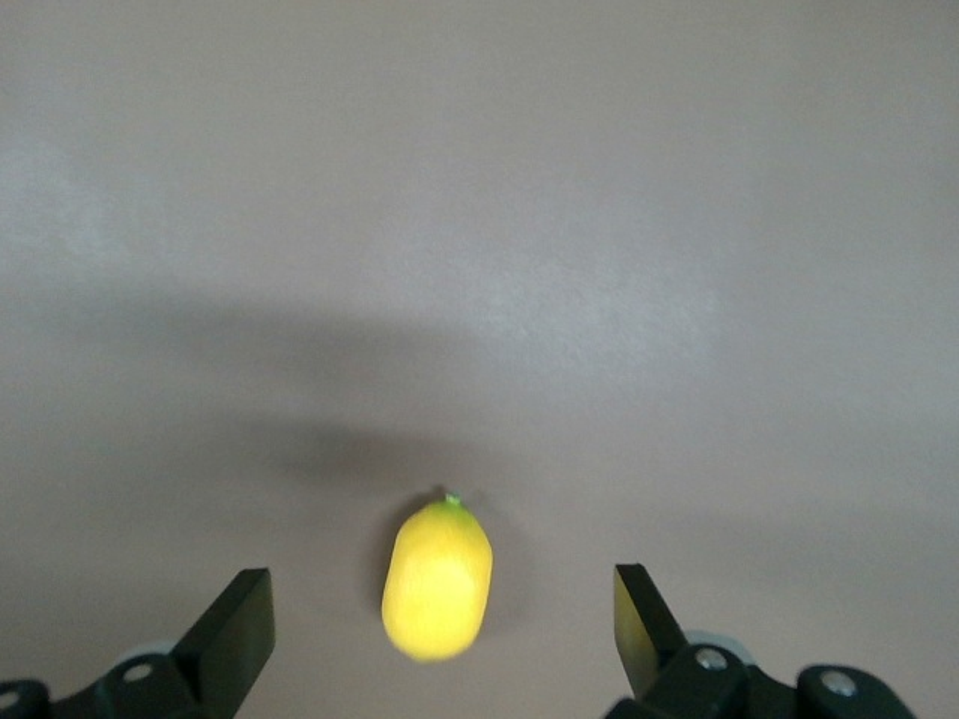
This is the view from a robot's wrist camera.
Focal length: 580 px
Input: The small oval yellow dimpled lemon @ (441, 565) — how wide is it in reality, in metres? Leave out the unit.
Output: 0.054
